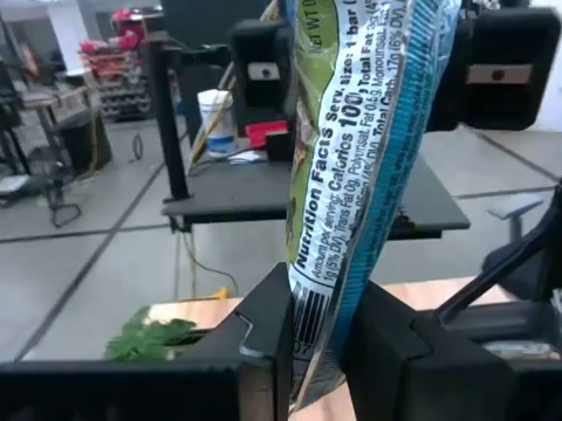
- Measure how far the surface at column 260, row 229 and the surface at column 193, row 171 are from each other. Tell me briefly.
- Approximately 1630 millimetres.
- Please estimate how far the surface at column 194, row 159 lies from the surface at column 479, row 42. Tell me briefly.
- 1090 millimetres or so.
- If I'm looking through this camera, how far away is the surface at column 194, row 159? Tell me briefly.
- Approximately 1217 millimetres.
- Need depth of the surface at column 426, row 21 from the camera. Tell me briefly.
- Close to 70 millimetres.
